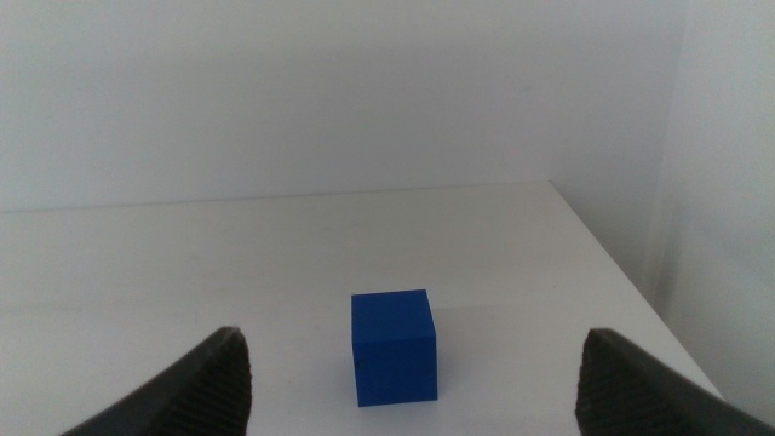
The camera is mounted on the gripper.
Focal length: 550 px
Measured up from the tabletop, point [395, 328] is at 5 cm.
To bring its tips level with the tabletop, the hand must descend 16 cm.
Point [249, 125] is 9 cm above the tabletop.
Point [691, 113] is 9 cm above the tabletop.
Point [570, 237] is 0 cm above the tabletop.
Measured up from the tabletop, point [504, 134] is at 6 cm.
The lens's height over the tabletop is 24 cm.
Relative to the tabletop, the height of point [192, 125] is 10 cm.
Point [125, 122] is 10 cm above the tabletop.
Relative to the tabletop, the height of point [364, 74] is 14 cm.
